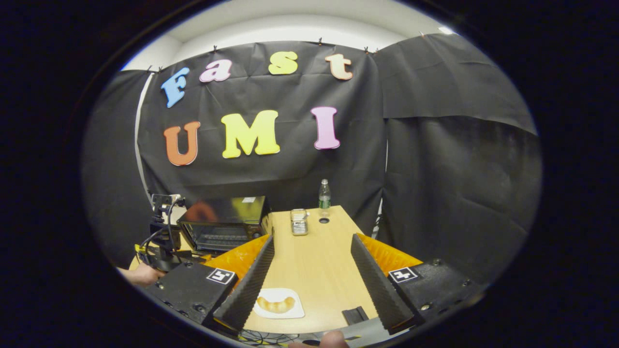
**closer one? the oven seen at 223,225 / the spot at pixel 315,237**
The oven seen at 223,225

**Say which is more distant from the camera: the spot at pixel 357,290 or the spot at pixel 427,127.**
The spot at pixel 427,127

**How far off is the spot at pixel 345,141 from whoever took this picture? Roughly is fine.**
986mm

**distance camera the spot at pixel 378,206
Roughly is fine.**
1151mm

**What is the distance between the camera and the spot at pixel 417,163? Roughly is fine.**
737mm

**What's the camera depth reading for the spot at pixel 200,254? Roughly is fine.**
413mm

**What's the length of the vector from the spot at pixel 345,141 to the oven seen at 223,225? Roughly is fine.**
890mm

